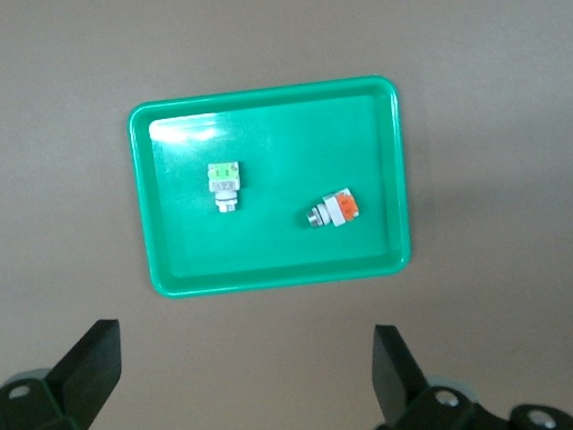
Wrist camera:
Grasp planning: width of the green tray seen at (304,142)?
Probably around 33.8 cm.
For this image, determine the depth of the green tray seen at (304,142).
Approximately 56.1 cm.
